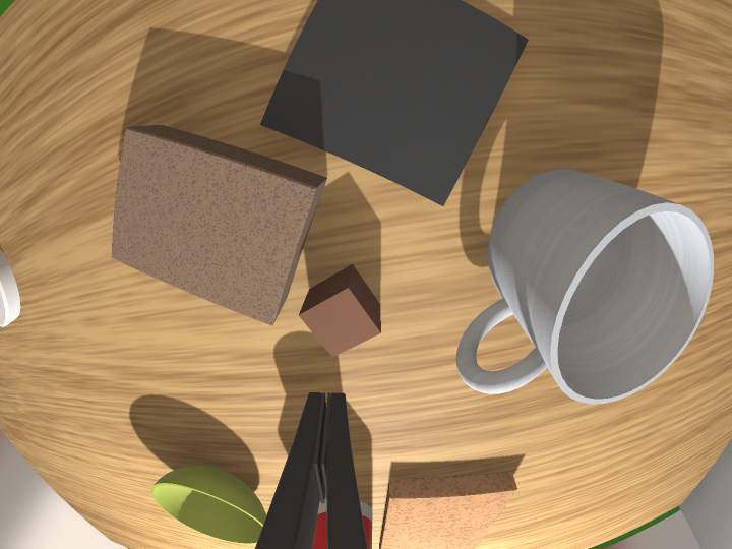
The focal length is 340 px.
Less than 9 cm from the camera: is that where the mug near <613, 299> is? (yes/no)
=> no
